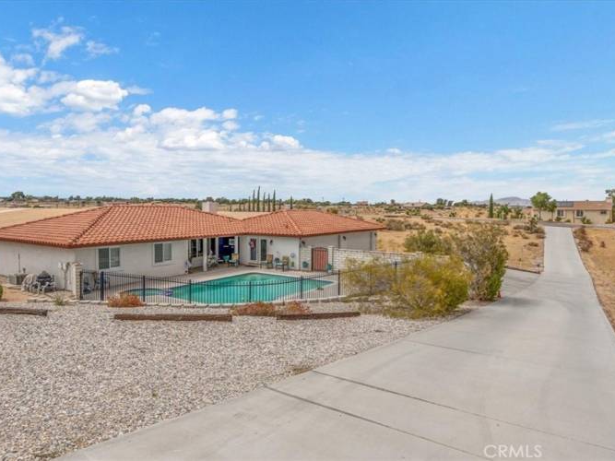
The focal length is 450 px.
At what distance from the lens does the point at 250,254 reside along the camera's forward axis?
3328cm

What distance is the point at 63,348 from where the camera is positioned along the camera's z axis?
37.8ft

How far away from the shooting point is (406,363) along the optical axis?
11.3 meters

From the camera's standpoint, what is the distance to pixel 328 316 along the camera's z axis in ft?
53.6

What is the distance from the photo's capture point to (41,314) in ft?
49.7

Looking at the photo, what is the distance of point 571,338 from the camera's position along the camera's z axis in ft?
47.9

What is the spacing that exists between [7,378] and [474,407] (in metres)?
9.51

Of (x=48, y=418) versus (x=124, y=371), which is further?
(x=124, y=371)

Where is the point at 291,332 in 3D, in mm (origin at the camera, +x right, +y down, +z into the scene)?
(-503, 3207, 14202)

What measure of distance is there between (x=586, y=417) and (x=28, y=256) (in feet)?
83.4

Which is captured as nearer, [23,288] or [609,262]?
[23,288]

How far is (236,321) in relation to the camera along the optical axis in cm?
1543

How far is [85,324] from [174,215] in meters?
18.6

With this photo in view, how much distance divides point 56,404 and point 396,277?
13.5 metres

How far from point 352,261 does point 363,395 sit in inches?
469

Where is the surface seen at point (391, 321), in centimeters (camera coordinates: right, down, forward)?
(300, 327, 1641)

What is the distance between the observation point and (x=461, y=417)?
27.0ft

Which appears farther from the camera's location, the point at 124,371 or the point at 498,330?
the point at 498,330

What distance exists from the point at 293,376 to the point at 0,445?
18.1ft

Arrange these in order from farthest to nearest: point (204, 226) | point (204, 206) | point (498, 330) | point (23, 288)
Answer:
1. point (204, 206)
2. point (204, 226)
3. point (23, 288)
4. point (498, 330)

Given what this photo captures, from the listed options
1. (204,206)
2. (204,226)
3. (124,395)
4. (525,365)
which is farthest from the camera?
(204,206)

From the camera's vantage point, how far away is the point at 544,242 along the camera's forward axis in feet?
183

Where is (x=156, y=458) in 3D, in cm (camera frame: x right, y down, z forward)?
(-220, 331, 646)
